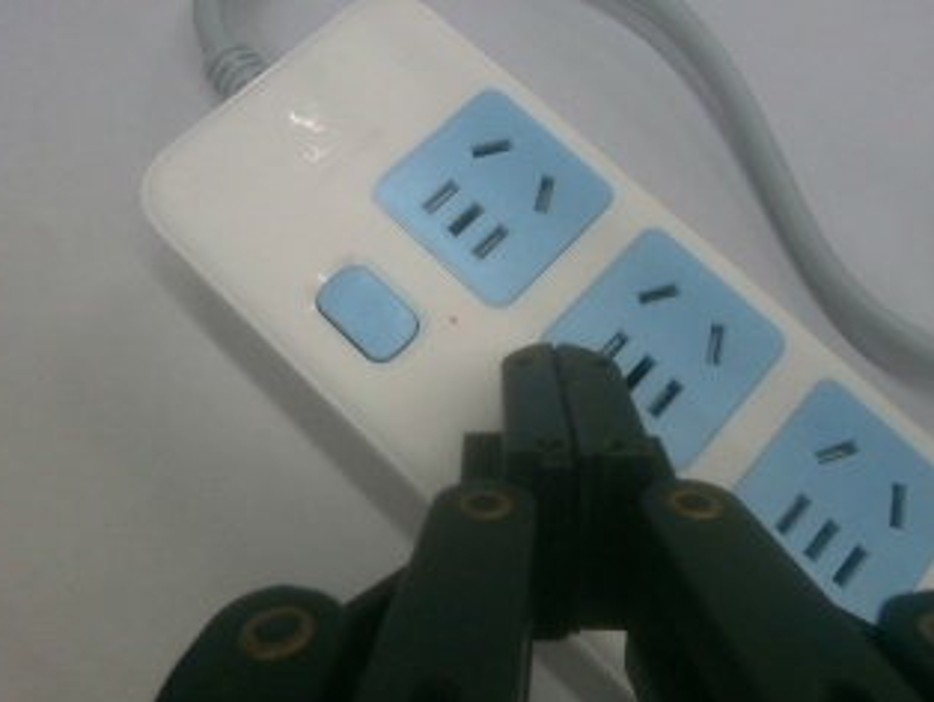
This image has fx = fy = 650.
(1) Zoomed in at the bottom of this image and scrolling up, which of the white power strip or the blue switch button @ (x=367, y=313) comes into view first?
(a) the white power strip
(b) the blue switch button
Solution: (b)
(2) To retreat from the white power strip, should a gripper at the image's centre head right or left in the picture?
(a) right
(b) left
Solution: (a)
